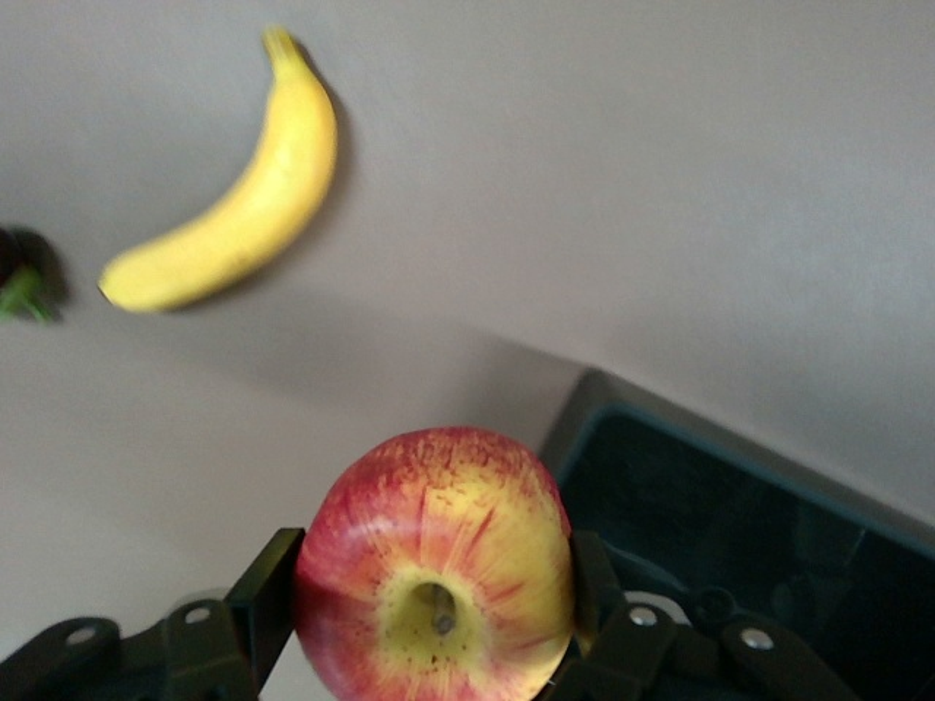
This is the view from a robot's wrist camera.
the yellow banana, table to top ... 40 mm
